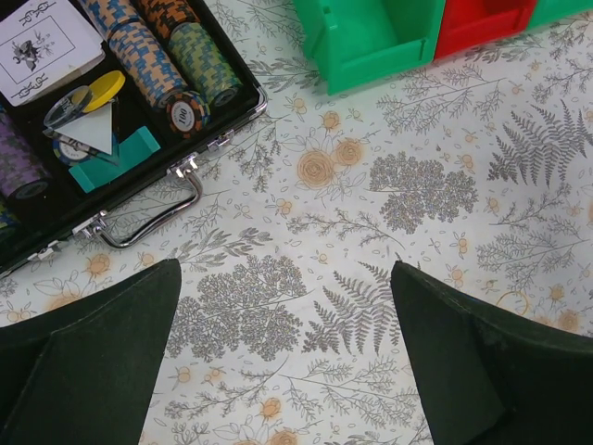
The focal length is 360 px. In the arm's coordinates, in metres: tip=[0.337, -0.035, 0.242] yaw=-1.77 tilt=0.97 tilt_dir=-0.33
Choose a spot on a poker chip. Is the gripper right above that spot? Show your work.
Poker chip: at (188, 110)
Where the gripper would land: (247, 261)
Offset right in the image ≈ -0.058 m
Offset up in the image ≈ 0.137 m
Image right, in the arm's axes = (cos(yaw), sin(yaw)) = (cos(-1.77), sin(-1.77)) = (-0.198, -0.980)
Image up, in the arm's axes = (-sin(yaw), cos(yaw)) = (0.980, -0.198)
Move = offset right · image right + offset up · image up = -0.058 · (-0.198, -0.980) + 0.137 · (0.980, -0.198) = (0.146, 0.030) m
Goal = tip + move = (0.337, -0.035) + (0.146, 0.030) = (0.483, -0.005) m
Length of the move = √(0.146² + 0.030²) = 0.149 m
Lined up (within 0.02 m)? 0.149 ≥ 0.02, so no
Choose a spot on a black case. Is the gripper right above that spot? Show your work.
Black case: at (62, 212)
Where the gripper would land: (247, 261)
Offset right in the image ≈ -0.164 m
Offset up in the image ≈ 0.042 m
Image right, in the arm's axes = (cos(yaw), sin(yaw)) = (cos(-1.77), sin(-1.77)) = (-0.198, -0.980)
Image up, in the arm's axes = (-sin(yaw), cos(yaw)) = (0.980, -0.198)
Move = offset right · image right + offset up · image up = -0.164 · (-0.198, -0.980) + 0.042 · (0.980, -0.198) = (0.074, 0.152) m
Goal = tip + move = (0.337, -0.035) + (0.074, 0.152) = (0.411, 0.117) m
Length of the move = √(0.074² + 0.152²) = 0.169 m
Lined up (within 0.02 m)? 0.169 ≥ 0.02, so no
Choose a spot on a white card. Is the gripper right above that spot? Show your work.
White card: at (46, 41)
Where the gripper would land: (247, 261)
Offset right in the image ≈ -0.182 m
Offset up in the image ≈ 0.193 m
Image right, in the arm's axes = (cos(yaw), sin(yaw)) = (cos(-1.77), sin(-1.77)) = (-0.198, -0.980)
Image up, in the arm's axes = (-sin(yaw), cos(yaw)) = (0.980, -0.198)
Move = offset right · image right + offset up · image up = -0.182 · (-0.198, -0.980) + 0.193 · (0.980, -0.198) = (0.225, 0.140) m
Goal = tip + move = (0.337, -0.035) + (0.225, 0.140) = (0.562, 0.105) m
Length of the move = √(0.225² + 0.140²) = 0.265 m
Lined up (within 0.02 m)? 0.265 ≥ 0.02, so no
